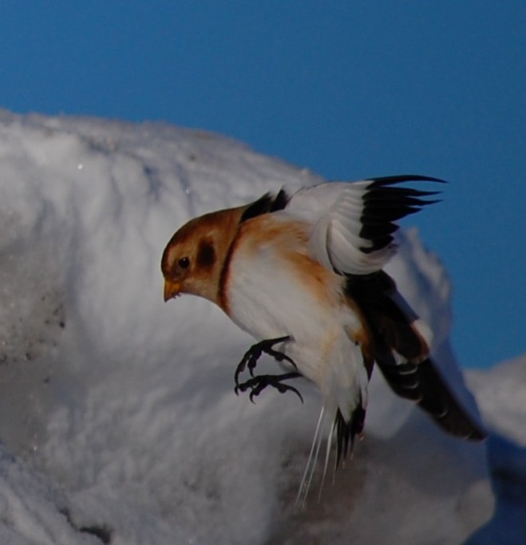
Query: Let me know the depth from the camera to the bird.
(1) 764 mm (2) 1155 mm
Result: 1
